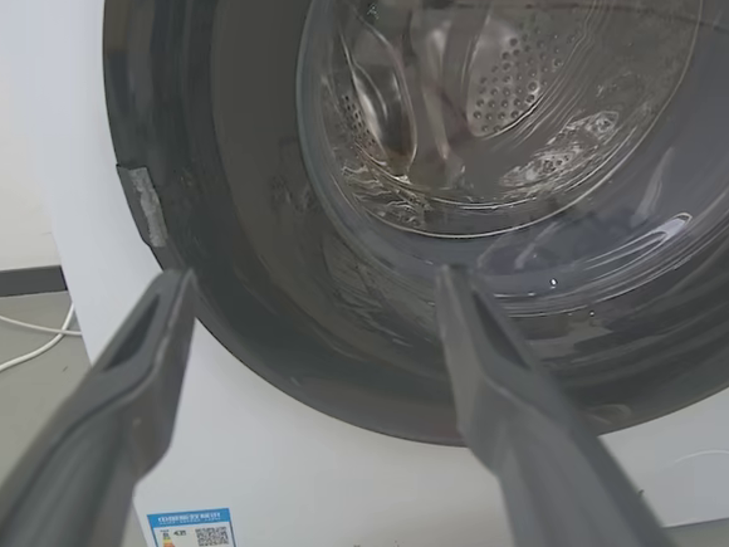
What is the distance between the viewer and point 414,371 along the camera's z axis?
0.432 meters

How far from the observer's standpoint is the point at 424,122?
0.414 m

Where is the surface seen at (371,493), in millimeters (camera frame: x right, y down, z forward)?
(5, 192, 546)

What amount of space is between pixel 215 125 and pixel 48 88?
0.092m

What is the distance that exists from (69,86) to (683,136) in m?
0.395

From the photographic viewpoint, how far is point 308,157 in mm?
362

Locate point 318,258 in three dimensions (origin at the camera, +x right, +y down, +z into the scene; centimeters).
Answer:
(-2.9, -1.0, 38.4)

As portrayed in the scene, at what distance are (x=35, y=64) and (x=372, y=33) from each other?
189 millimetres

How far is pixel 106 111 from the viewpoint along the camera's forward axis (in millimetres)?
307

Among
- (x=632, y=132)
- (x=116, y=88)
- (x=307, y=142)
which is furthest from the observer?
(x=632, y=132)

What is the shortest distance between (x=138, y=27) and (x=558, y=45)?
264 mm

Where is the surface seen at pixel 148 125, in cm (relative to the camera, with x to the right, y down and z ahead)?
(-11.2, -7.7, 30.9)

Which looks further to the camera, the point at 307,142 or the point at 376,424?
the point at 376,424

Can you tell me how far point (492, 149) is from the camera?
43.5 cm

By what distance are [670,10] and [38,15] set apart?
0.372m

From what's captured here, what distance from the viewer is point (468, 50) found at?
1.289 feet

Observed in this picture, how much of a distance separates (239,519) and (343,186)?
0.325 metres

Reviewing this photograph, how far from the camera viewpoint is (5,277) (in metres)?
1.078

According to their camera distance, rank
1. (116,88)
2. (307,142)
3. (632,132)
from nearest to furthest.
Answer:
(116,88)
(307,142)
(632,132)

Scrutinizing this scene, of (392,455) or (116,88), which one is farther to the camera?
(392,455)

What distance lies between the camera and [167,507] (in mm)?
520

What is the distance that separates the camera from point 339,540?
58.0 centimetres

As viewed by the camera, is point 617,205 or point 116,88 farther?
point 617,205
